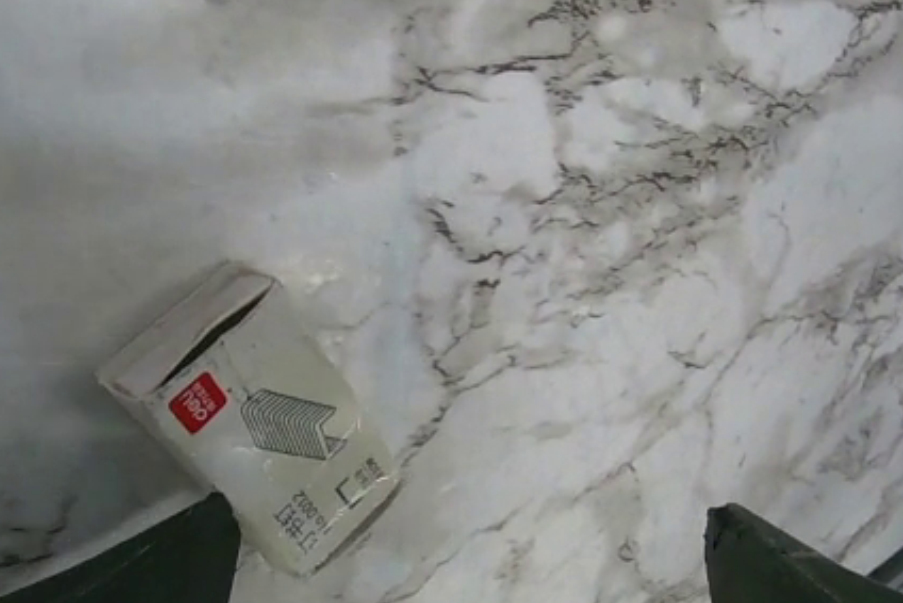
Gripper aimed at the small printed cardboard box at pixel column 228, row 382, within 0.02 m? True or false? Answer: false
